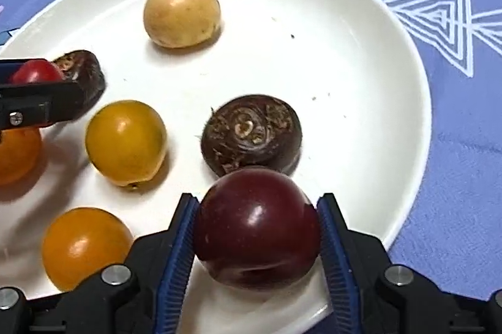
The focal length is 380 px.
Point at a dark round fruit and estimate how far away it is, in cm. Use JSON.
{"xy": [256, 229], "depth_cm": 9.7}
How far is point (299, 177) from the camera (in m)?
0.16
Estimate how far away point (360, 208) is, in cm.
13.6
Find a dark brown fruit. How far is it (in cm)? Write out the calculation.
Pixel: (256, 129)
Edge pixels: (201, 136), (301, 132)
Span in the image = √((301 − 201)² + (136 − 132)²) = 100 px
Actual span ≈ 4.2 cm
Depth = focal length × actual span / span in the image = 380 × 4.2 / 100 = 16.0 cm
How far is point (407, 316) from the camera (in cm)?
6.3
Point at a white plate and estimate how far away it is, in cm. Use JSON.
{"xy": [307, 35], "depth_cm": 21.5}
